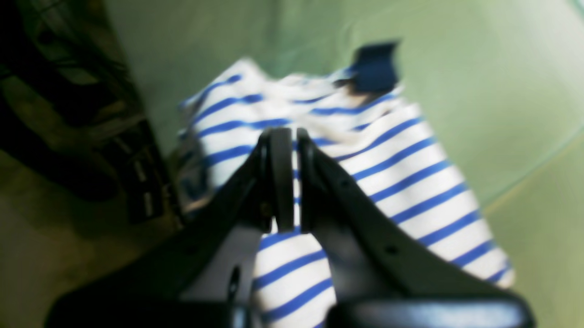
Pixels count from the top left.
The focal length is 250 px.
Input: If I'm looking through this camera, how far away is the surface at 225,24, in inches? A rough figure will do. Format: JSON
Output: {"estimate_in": 10}
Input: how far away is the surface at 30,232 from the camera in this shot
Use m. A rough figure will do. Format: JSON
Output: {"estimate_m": 0.88}
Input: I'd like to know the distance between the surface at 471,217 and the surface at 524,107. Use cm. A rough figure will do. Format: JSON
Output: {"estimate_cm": 14}
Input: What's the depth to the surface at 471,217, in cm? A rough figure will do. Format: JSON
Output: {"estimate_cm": 21}
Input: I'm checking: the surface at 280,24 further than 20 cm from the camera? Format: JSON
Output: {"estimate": true}
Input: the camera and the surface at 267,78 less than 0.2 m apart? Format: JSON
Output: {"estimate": false}
